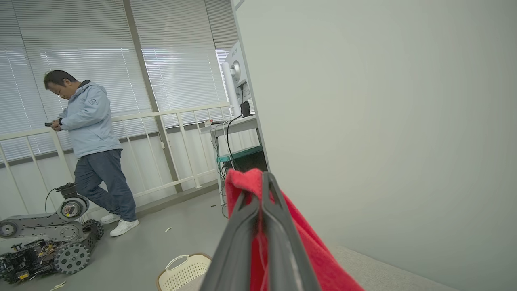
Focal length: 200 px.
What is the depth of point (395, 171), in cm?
55.2
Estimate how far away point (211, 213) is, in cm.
184.7
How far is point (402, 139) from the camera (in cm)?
51.9
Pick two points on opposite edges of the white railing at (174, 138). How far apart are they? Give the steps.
Actual size ≈ 88.5 cm
Endpoints: (170, 110), (181, 182)
Apparent size = √((181 − 170)² + (182 − 110)²) = 73 px
